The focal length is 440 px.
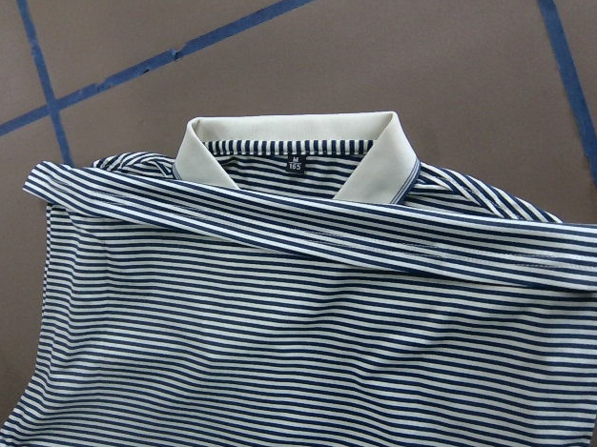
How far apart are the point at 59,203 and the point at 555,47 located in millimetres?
358

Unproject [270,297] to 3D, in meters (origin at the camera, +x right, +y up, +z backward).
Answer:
(-0.019, -0.049, -0.291)

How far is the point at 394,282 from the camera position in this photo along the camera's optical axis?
0.906 ft

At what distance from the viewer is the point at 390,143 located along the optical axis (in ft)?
0.92

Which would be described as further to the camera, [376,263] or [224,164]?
[224,164]

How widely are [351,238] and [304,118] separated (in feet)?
0.30

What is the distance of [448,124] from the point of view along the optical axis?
0.31 metres

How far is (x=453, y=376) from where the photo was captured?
275mm

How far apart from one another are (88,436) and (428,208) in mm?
307

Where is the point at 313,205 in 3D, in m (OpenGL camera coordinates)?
(0.009, 0.011, -0.276)

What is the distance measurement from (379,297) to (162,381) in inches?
6.57

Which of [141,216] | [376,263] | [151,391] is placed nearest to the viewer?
[376,263]

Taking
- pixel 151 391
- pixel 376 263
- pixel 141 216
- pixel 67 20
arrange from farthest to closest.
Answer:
pixel 67 20 → pixel 151 391 → pixel 141 216 → pixel 376 263

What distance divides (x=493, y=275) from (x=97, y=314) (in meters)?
0.27

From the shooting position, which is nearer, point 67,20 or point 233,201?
point 233,201

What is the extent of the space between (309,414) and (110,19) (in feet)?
1.15

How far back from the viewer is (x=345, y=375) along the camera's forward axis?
0.29 m

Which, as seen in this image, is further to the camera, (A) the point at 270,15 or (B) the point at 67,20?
(B) the point at 67,20

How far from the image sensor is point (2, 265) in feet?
1.33

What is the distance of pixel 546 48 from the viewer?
0.972 ft

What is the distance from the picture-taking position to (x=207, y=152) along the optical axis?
0.31 metres

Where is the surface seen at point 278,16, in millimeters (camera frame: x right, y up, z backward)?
(-15, 159, -338)

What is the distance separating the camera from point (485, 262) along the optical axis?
260 millimetres
